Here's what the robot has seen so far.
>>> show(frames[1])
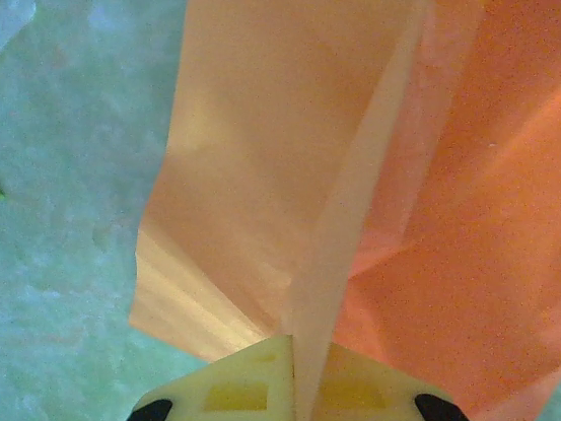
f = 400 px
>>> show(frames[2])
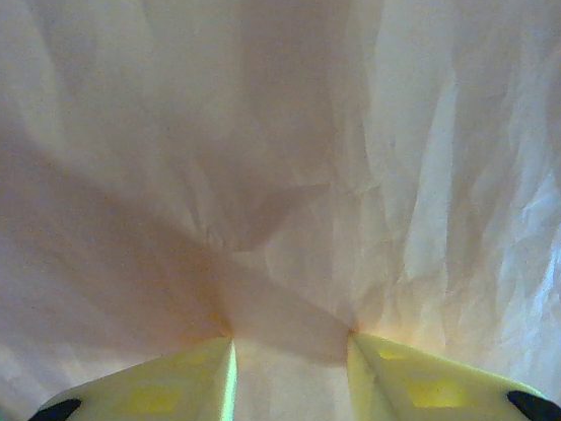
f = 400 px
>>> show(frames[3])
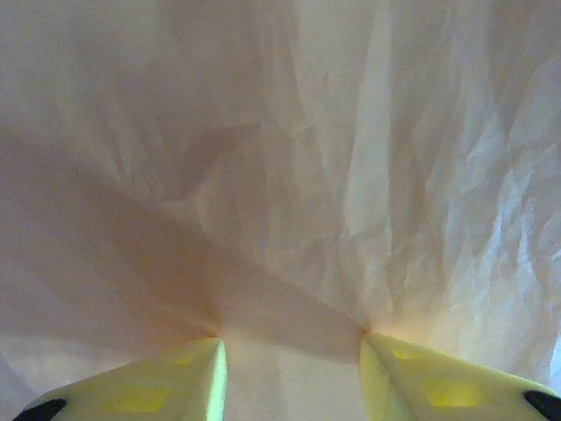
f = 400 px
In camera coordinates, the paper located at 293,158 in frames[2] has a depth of 2.8 inches.
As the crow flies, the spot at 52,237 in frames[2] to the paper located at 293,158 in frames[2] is 2.1 inches.
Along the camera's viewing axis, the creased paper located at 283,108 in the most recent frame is 2.6 inches out.
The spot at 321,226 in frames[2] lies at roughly 3.0 inches from the camera.
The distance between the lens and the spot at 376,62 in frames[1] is 8.7 inches.
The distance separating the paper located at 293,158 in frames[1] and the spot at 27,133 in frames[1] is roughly 7.9 inches.
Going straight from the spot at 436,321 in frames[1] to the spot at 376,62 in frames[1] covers 6.3 inches.
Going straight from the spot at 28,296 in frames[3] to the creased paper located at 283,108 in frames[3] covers 2.9 inches.
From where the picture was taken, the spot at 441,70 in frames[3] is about 2.4 inches away.
